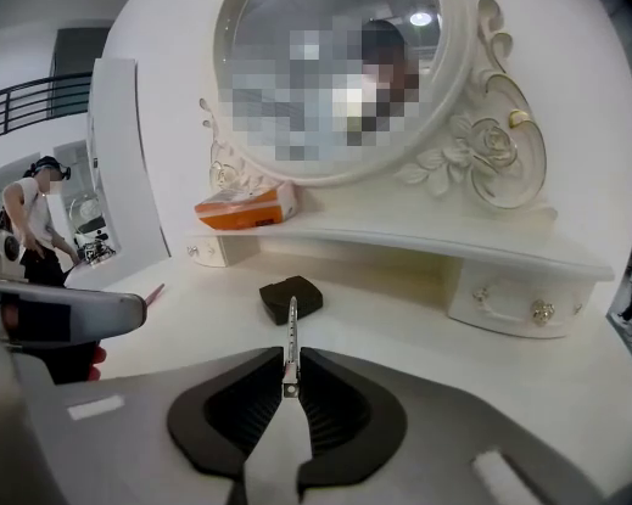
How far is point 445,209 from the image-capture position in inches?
9.18

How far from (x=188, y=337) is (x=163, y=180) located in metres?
0.83

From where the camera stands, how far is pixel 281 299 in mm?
209

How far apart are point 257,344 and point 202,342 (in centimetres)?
6.8

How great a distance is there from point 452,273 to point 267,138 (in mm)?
369

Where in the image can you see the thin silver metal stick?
(291, 321)

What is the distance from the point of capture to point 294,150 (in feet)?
1.00

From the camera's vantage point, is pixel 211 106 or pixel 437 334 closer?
pixel 437 334

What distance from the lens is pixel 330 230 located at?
209mm

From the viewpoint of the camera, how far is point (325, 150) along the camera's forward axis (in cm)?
27.7

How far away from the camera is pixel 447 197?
22.6 centimetres

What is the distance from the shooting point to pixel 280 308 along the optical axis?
7.65 inches

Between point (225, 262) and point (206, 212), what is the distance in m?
0.13

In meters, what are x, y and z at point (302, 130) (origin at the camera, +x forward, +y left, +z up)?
(0.291, 0.019, 0.214)

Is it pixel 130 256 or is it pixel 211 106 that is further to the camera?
pixel 130 256

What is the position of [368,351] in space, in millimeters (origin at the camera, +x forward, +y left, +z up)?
(156, -50, -91)

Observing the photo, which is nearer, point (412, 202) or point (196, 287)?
point (412, 202)

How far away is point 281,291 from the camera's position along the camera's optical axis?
0.740 feet
